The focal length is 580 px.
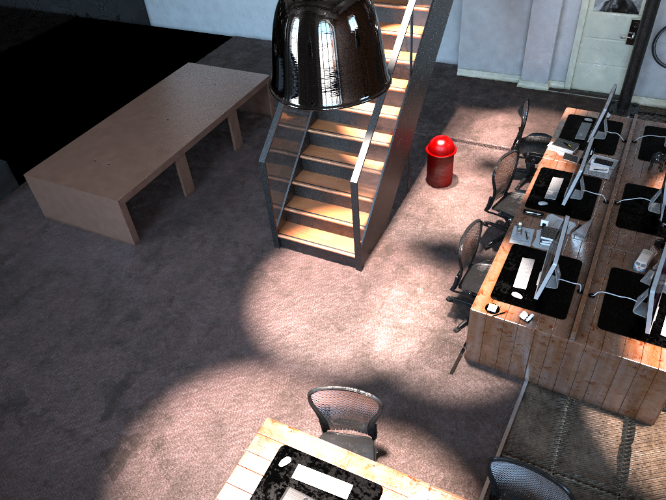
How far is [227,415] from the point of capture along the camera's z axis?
5.52m

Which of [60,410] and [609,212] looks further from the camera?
[609,212]

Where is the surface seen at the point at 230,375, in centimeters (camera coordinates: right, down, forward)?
(-104, 128, 585)

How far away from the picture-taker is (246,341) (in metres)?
6.18

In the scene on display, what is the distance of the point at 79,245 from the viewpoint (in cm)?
760

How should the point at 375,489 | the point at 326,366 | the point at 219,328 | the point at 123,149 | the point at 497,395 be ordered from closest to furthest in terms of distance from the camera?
the point at 375,489
the point at 497,395
the point at 326,366
the point at 219,328
the point at 123,149

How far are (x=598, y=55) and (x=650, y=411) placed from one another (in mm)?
6406

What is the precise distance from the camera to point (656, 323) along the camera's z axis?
504 cm

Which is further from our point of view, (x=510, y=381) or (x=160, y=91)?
(x=160, y=91)

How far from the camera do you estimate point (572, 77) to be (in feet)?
31.7

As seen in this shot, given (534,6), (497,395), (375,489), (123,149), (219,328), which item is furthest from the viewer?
(534,6)

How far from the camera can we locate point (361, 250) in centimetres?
674

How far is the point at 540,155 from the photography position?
7.50 metres

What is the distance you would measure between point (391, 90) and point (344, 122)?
1035 millimetres

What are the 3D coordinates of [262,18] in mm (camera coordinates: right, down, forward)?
(-1481, -4853, 12105)

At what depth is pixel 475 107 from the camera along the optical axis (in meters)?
9.59

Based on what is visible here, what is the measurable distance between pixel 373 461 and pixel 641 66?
785cm

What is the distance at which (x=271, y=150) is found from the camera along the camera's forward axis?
6.57 meters

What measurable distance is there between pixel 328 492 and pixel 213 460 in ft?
4.87

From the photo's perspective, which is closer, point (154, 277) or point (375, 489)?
point (375, 489)

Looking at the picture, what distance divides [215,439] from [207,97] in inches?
218

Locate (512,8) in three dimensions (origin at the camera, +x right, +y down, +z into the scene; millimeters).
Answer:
(2930, -3940, 9431)

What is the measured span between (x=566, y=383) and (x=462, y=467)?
1273 mm
